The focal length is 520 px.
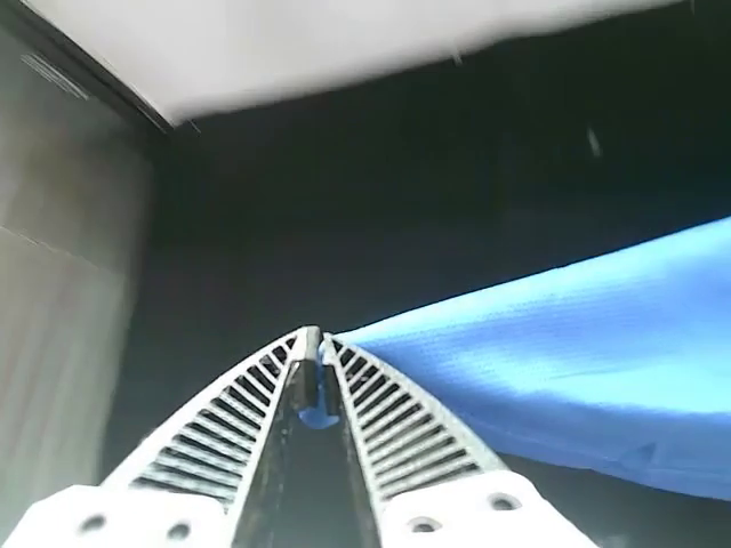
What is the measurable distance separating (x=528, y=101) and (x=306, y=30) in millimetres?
210

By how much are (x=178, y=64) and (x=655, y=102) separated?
0.43m

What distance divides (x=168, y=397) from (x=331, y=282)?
183 mm

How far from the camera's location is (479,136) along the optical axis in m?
0.46

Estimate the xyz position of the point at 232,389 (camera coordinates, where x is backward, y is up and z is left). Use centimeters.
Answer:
(-11.0, -2.6, 2.5)

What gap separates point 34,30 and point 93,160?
0.13 metres

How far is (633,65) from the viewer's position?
0.42 m

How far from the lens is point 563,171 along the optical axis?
0.41 metres

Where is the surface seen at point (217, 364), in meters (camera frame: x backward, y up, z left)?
(-0.467, -0.087, 0.122)

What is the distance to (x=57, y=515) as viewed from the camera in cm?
7.2

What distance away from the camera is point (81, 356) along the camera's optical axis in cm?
52.9

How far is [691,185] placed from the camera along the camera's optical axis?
368 mm

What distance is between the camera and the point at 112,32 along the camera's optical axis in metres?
0.49

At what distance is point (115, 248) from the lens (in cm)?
57.1

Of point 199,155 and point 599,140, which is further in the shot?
point 199,155
